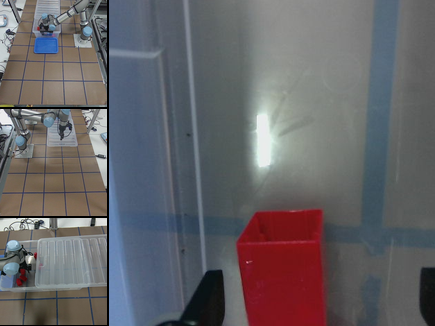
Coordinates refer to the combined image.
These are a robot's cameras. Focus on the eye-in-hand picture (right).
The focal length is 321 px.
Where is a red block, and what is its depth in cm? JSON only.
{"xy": [282, 268], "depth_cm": 11.8}
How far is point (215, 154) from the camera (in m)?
0.15
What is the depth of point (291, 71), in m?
0.14
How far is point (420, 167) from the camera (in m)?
0.14
